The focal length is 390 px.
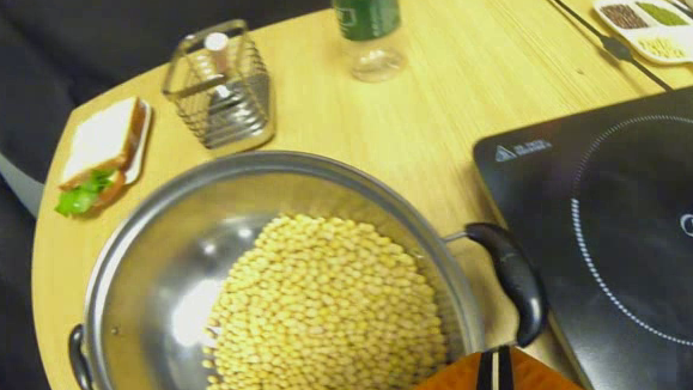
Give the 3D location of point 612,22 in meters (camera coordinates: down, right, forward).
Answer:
(-0.255, 0.315, 0.350)

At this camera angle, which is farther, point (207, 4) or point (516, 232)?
point (207, 4)

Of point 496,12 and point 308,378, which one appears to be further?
point 496,12

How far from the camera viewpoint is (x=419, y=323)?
0.716ft

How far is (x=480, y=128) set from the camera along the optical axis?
308mm

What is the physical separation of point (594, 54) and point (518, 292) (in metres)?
0.35

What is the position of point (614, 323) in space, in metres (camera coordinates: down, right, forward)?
(0.081, 0.133, 0.154)

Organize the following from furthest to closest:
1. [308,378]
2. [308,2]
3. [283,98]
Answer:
[308,2] > [283,98] > [308,378]

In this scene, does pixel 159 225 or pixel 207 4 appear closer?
pixel 159 225

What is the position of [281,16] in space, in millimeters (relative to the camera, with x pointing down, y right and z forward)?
(-322, -130, 569)

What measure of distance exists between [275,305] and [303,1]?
52.0 centimetres

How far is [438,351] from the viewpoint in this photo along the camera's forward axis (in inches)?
8.11

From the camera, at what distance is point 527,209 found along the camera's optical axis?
0.20m

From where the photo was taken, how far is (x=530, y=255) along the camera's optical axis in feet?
0.62

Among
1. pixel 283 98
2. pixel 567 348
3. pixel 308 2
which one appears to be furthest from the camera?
pixel 308 2

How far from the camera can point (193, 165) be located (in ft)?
1.29

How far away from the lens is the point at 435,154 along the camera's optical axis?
0.30 meters

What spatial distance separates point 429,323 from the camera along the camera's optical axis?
21.6 cm

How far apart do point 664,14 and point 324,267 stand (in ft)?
1.86

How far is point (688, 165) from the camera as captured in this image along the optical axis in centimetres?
18.4

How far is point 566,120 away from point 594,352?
180 mm

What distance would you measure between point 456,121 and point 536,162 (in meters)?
0.11

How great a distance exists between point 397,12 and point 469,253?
25.8 centimetres
